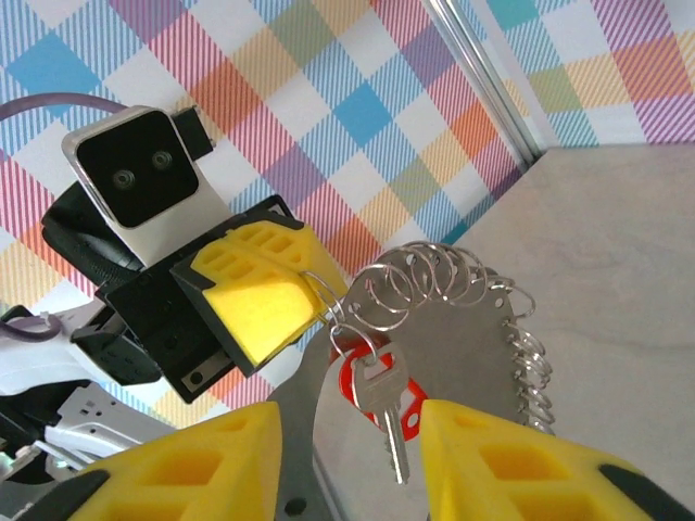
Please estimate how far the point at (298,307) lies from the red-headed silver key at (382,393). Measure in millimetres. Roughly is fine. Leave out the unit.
43
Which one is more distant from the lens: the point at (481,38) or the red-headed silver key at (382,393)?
point at (481,38)
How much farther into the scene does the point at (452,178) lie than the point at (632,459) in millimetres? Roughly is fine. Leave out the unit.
504
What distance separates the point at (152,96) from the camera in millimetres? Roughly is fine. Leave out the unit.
673
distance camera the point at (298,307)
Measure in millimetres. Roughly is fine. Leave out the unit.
145
